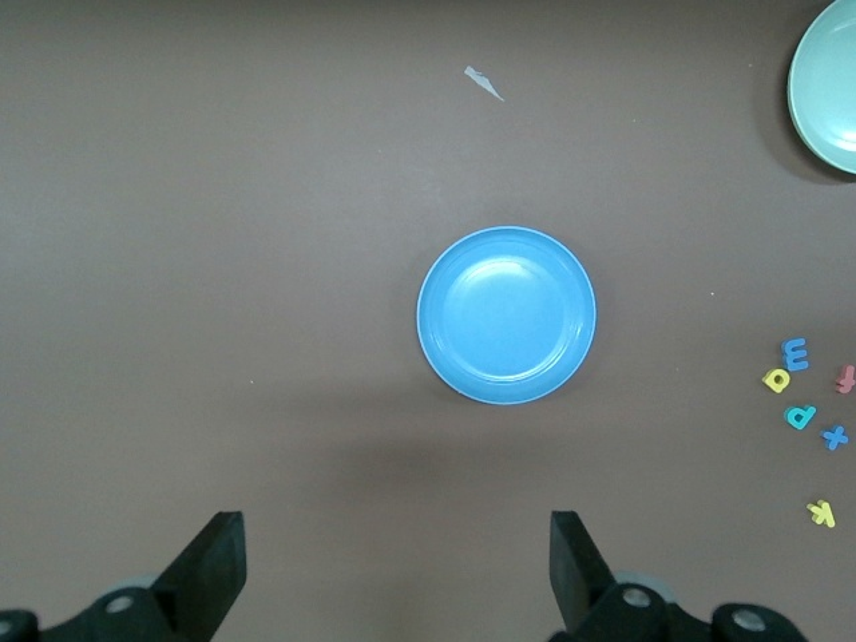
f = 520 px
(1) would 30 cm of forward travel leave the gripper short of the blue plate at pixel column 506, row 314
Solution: Yes
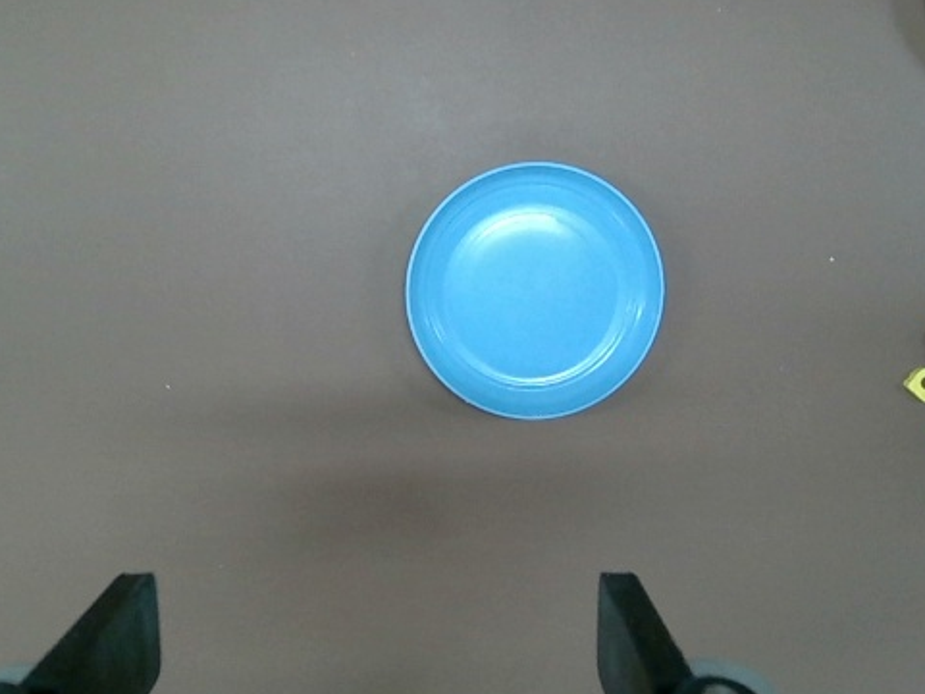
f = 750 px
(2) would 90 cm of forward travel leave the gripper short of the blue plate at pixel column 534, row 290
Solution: No
